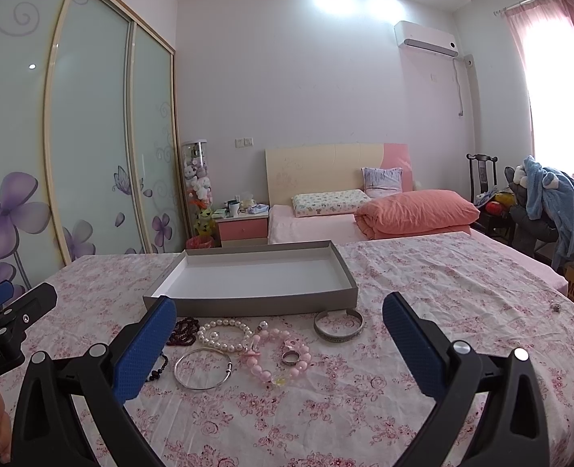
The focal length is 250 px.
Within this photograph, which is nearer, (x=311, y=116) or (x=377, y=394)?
(x=377, y=394)

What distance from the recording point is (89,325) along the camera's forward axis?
0.971ft

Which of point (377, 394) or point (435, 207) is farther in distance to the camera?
point (435, 207)

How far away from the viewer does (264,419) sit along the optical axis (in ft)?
0.596

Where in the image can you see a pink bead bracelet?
(280, 356)

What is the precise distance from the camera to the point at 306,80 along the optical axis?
2120 mm

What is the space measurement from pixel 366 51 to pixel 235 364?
286.6 centimetres

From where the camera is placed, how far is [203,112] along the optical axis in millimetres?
2170

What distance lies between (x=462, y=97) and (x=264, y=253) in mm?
3236

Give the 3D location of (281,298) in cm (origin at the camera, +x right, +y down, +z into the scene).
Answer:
(-0.7, 8.8, 33.1)

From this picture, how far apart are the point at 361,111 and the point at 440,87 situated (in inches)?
45.55

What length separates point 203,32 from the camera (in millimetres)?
1887

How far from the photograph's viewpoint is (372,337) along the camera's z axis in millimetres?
277

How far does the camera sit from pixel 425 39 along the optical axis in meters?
1.799

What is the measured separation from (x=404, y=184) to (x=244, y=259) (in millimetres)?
2261

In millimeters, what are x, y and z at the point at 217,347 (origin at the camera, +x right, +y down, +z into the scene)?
(-84, 141, 275)

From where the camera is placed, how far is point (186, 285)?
1.419 ft

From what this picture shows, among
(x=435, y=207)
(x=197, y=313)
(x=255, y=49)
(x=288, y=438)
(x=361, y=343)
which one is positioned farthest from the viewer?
(x=255, y=49)
